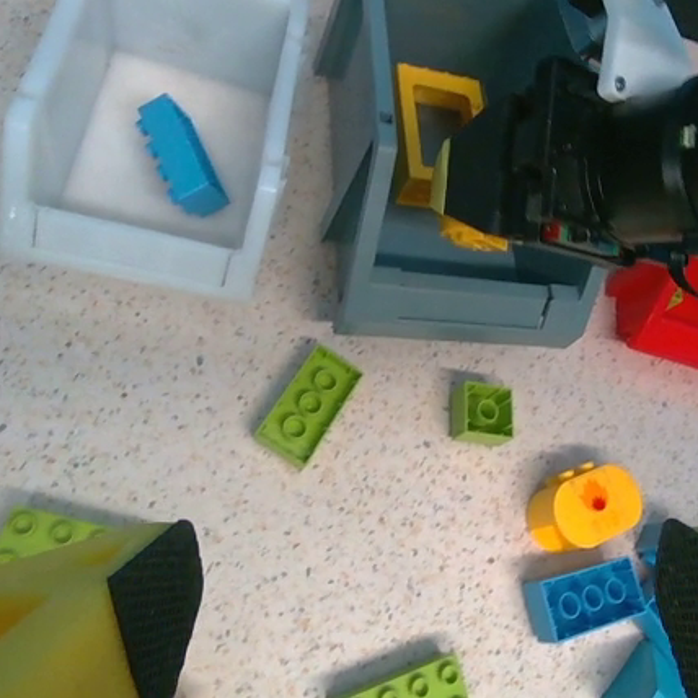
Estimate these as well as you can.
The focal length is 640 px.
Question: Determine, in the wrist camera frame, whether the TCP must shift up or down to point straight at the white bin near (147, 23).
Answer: Up

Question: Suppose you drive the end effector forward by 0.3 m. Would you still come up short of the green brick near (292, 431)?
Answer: No

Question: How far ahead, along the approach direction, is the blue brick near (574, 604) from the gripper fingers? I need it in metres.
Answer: 0.172 m

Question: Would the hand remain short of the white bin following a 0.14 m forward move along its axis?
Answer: Yes

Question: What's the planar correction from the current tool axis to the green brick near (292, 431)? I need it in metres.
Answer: 0.074 m to the left, then 0.132 m down

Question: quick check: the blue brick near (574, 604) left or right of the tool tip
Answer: Right

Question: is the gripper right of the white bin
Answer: Yes

